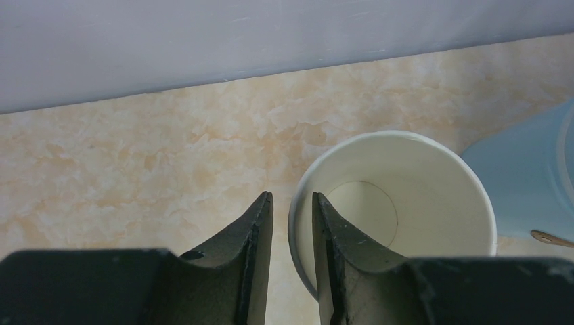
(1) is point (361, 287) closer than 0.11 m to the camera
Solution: Yes
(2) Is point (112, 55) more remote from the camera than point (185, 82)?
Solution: No
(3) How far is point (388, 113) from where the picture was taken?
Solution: 0.328 m
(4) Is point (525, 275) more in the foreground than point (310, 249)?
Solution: Yes
